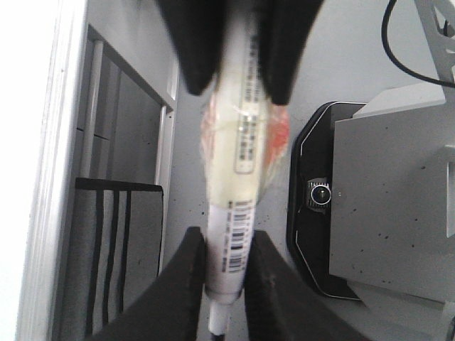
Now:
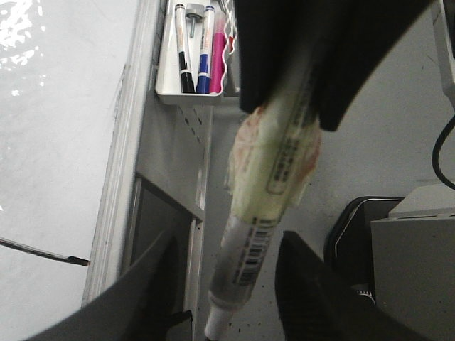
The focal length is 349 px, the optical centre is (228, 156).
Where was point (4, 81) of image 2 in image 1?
out of view
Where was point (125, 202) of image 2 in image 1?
[82, 41]
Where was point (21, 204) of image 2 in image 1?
out of view
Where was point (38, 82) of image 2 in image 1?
out of view
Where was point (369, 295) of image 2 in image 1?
[326, 186]
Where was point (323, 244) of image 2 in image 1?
[291, 146]
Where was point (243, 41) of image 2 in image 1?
moved
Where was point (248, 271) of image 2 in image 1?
moved
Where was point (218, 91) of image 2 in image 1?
out of view
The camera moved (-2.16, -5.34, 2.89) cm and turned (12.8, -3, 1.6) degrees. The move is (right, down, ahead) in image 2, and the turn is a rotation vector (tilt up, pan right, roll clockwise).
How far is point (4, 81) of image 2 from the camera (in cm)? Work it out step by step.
Match in image 1: out of view, so can't triangulate
Estimated depth ≈ 21.3 cm
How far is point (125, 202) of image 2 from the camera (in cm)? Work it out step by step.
Match in image 1: (82, 41)
Lens distortion: small
Corrected for the turn = (82, 41) rotated by (-12.8, 3, -1.6) degrees = (107, 128)
Shift in y = 128 - 202 = -74 px
Pixels from centre = 128 - 156 = -28 px
Depth = (focal length · move down - pixels from centre · move ahead) / shift = (349 · (-5.34) - (-28) · 2.89) / (-74) = (-1863.66 - (-80.92)) / (-74) = -1782.74 / (-74) = 24.1 cm
